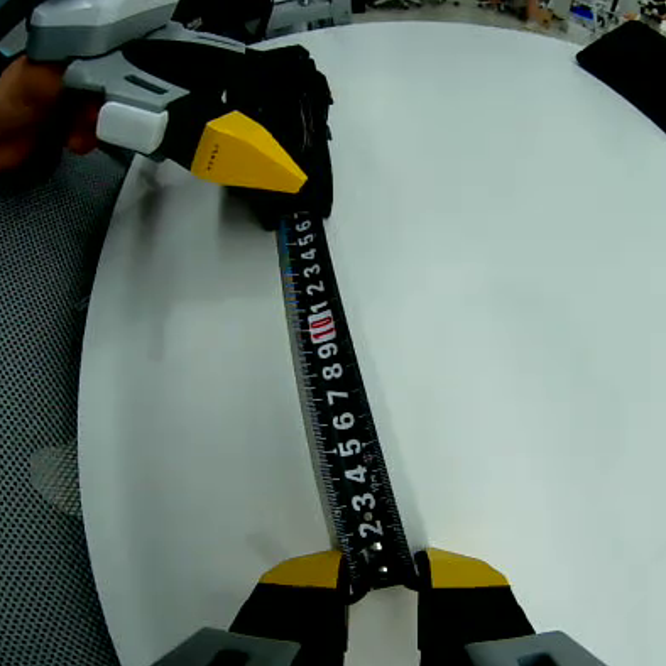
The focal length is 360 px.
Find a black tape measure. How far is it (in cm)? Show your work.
Position in the image: (349, 458)
Edges: (303, 413), (365, 397)
Apparent span = sqrt((365 - 303)**2 + (413 - 397)**2) = 64 px
Real span ~ 2.3 cm
Depth = focal length * real span / apparent span = 360 * 2.3 / 64 = 12.9 cm
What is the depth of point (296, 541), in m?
0.129
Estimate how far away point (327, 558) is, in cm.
9.4
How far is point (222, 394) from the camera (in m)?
0.148
